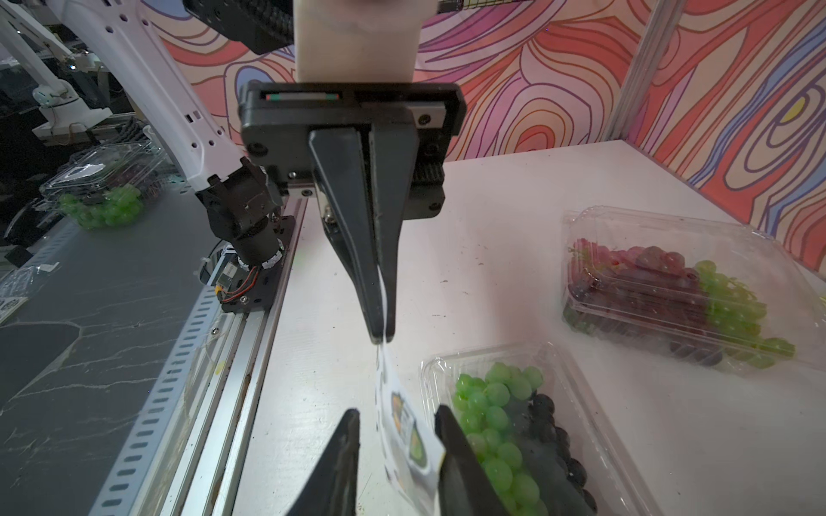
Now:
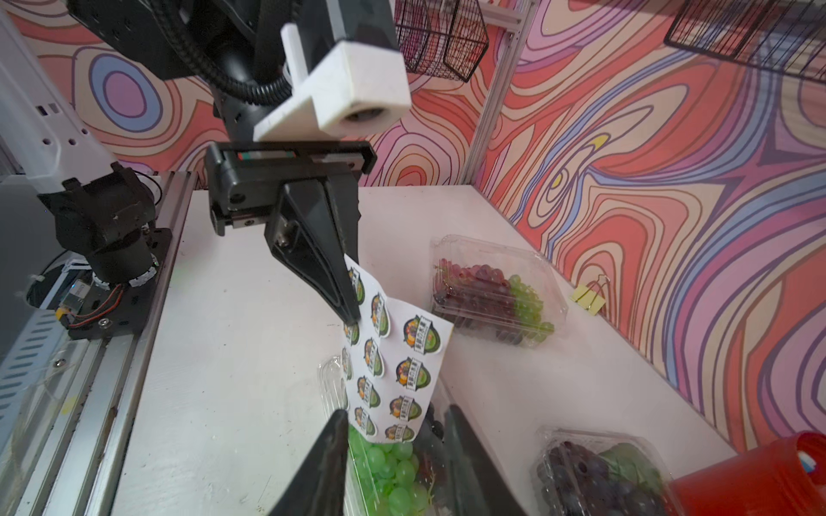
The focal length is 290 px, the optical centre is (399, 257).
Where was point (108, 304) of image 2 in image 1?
[247, 283]
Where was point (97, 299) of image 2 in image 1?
[240, 279]
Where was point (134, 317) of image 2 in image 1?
[264, 296]
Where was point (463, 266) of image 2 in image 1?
[614, 248]
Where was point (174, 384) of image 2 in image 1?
[292, 361]
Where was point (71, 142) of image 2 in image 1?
[211, 143]
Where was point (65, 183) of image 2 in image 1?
[209, 180]
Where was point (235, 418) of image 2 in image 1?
[340, 404]
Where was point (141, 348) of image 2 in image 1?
[269, 324]
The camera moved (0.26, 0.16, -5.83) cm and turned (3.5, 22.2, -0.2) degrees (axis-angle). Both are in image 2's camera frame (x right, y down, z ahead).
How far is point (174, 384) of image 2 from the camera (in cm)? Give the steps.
Same point in image 1: (292, 361)
Lens distortion: small
Corrected for the turn = (292, 361) rotated by (-3.5, -22.2, 0.2) degrees = (127, 413)
Shift in x = 127 - 174 = -47 px
Pixels from centre = 127 - 399 = -272 px
Depth = (focal length * move right - pixels from centre * move ahead) / shift = (290 * 0.26 - (-272) * (-5.83)) / (-47) = (75.4 - 1585.76) / (-47) = -1510.36 / (-47) = 32.1 cm
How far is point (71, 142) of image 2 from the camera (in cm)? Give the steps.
Same point in image 1: (211, 143)
Lens distortion: small
Corrected for the turn = (211, 143) rotated by (-3.5, -22.2, 0.2) degrees = (-6, 115)
Shift in x = -6 - 71 = -77 px
Pixels from centre = -6 - 399 = -405 px
Depth = (focal length * move right - pixels from centre * move ahead) / shift = (290 * 0.26 - (-405) * (-5.83)) / (-77) = (75.4 - 2361.15) / (-77) = -2285.75 / (-77) = 29.7 cm
